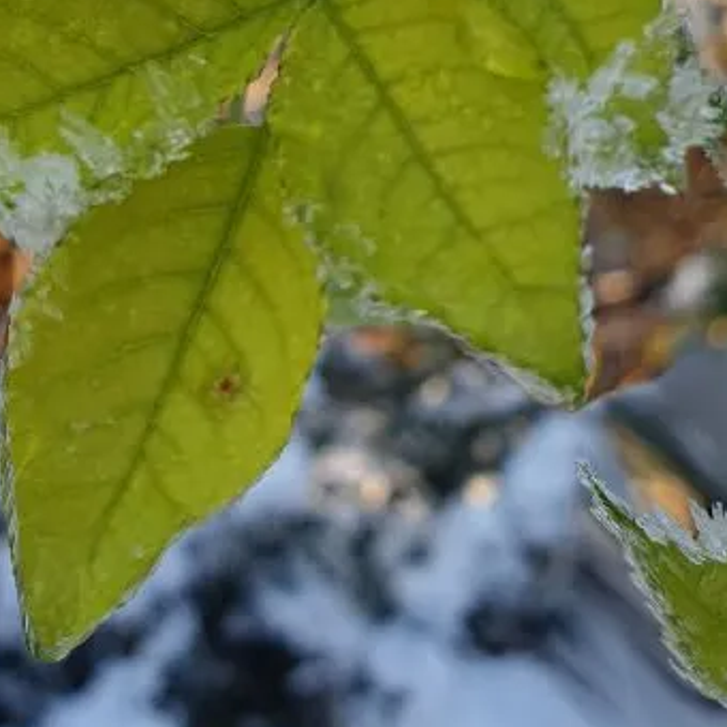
**Please work out how wide the green leaf at x=150, y=379 is. Roughly is fine. Spell it out.**
two centimetres

**I'm curious how long the green leaf at x=150, y=379 is. Roughly is fine. Spell it out.**
three centimetres

